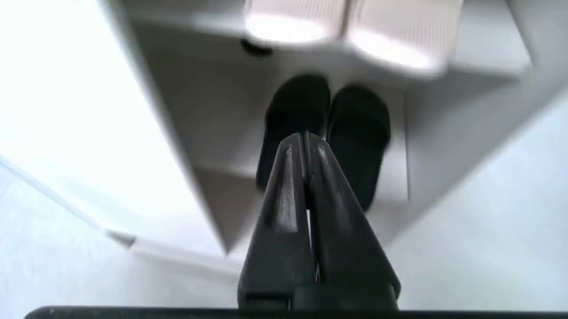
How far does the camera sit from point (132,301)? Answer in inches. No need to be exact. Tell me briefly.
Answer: The z-distance from the camera to point (132,301) is 23 in.
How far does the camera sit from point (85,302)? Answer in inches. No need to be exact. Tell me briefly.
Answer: The z-distance from the camera to point (85,302) is 24 in.
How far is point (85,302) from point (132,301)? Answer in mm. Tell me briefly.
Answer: A straight line from point (85,302) to point (132,301) would be 104 mm long.
